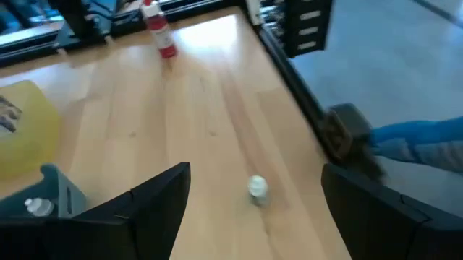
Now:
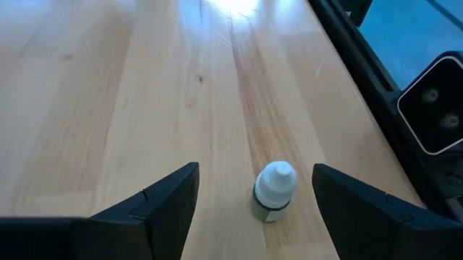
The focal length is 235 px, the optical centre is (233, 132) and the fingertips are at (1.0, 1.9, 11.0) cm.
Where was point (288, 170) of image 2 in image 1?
[259, 179]
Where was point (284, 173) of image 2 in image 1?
[258, 180]
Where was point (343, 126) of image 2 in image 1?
[297, 145]
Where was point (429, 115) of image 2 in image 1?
[333, 137]
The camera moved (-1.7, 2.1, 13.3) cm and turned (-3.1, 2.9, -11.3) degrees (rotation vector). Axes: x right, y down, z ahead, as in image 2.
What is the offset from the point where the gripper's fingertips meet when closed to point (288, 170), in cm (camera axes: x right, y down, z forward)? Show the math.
Same point in image 1: (259, 179)
Lens distortion: small
Without the rotation = (259, 179) rotated by (3.1, -2.9, 11.3) degrees = (239, 169)
Parallax in x = 239 - 288 = -49 px
Pixels from centre = 239 - 233 = 6 px
Depth = (focal length × move right - pixels from centre × move ahead) / parallax = (235 × (-1.7) - 6 × 13.3) / (-49) = (-399.5 - 79.8) / (-49) = -479.3 / (-49) = 9.8 cm
Right of the camera = (x - centre x) × depth / focal length = (288 - 233) × 9.8 / 235 = 2.3 cm
Down from the camera = (y - centre y) × depth / focal length = (170 - 132) × 9.8 / 235 = 1.6 cm
From the fingertips = (right, down, depth) - fingertips = (2.3, 1.6, 9.8) - (1.0, 1.9, 11.0) = (1.3, -0.3, -1.2) cm
Is that point where the fingertips would close? yes
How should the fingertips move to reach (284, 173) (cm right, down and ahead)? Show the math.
Same point in image 1: (258, 180)
Lens distortion: small
Without the rotation = (258, 180) rotated by (3.1, -2.9, 11.3) degrees = (237, 170)
Parallax in x = 237 - 284 = -47 px
Pixels from centre = 237 - 233 = 4 px
Depth = (focal length × move right - pixels from centre × move ahead) / parallax = (235 × (-1.7) - 4 × 13.3) / (-47) = (-399.5 - 53.2) / (-47) = -452.7 / (-47) = 9.6 cm
Right of the camera = (x - centre x) × depth / focal length = (284 - 233) × 9.6 / 235 = 2.1 cm
Down from the camera = (y - centre y) × depth / focal length = (173 - 132) × 9.6 / 235 = 1.7 cm
From the fingertips = (right, down, depth) - fingertips = (2.1, 1.7, 9.6) - (1.0, 1.9, 11.0) = (1.1, -0.2, -1.4) cm
Is that point where the fingertips would close? yes
